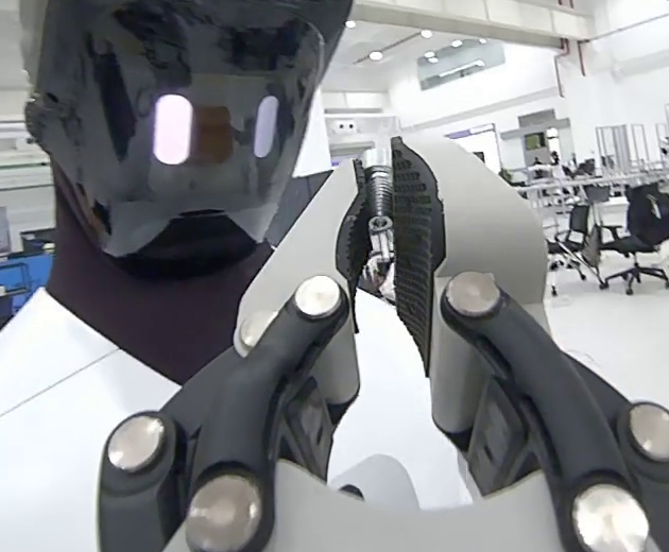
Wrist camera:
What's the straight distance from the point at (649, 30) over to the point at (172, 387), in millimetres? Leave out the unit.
8294
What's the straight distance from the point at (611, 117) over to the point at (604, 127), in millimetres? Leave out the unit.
417
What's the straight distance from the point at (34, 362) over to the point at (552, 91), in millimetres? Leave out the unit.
7426
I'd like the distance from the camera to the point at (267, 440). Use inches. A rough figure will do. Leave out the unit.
3
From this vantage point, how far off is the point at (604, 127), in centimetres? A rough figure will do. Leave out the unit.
611
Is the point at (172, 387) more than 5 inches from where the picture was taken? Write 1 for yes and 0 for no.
1
